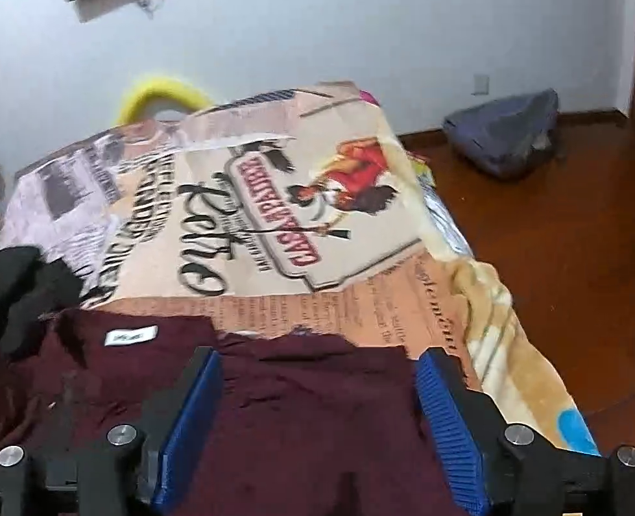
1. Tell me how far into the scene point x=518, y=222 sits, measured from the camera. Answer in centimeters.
117.7
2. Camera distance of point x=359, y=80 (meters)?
1.409
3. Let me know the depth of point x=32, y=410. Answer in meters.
0.308
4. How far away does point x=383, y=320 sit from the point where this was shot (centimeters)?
35.0
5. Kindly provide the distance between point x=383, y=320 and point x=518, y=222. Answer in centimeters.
103.2
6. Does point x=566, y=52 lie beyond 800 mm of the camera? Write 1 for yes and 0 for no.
1
